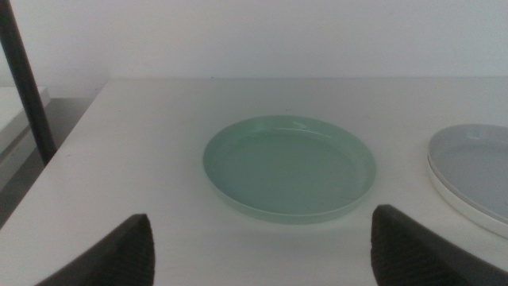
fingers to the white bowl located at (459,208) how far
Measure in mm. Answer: 300 mm
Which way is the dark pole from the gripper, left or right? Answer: left
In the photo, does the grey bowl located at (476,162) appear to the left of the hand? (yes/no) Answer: no
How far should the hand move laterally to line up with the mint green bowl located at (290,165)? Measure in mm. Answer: right: 38 mm
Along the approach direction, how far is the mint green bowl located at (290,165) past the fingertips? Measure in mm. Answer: 274 mm
